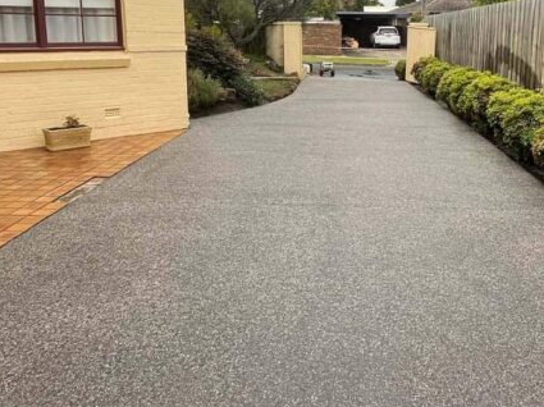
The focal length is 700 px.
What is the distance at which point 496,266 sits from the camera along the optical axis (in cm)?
457

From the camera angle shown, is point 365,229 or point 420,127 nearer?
point 365,229

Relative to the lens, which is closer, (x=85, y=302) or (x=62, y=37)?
(x=85, y=302)

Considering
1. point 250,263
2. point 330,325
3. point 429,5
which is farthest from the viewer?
point 429,5

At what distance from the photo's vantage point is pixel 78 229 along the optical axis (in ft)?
18.3

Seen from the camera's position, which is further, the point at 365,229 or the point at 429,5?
the point at 429,5

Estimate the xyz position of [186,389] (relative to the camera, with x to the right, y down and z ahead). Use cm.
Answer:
(-36, 80, 306)

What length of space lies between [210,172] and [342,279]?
3.66m

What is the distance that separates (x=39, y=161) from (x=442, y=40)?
1350cm

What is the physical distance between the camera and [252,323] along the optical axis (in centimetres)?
374

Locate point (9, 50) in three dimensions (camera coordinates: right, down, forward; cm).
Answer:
(-318, -187, 903)

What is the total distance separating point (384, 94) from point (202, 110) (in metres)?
6.39

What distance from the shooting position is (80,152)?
8.99 m

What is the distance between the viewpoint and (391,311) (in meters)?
3.85

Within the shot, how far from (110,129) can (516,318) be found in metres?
7.51

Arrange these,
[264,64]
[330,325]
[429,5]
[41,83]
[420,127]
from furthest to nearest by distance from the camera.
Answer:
[429,5] > [264,64] > [420,127] > [41,83] > [330,325]

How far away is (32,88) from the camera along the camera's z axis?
9.19 metres

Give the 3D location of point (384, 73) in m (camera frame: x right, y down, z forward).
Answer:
(4.32, -4.97, 26.71)

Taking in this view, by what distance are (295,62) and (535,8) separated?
13140mm

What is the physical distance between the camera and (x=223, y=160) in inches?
333

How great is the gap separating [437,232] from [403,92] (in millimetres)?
13441

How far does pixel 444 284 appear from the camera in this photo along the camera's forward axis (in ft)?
13.9

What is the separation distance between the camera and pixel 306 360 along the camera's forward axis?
3.29 meters
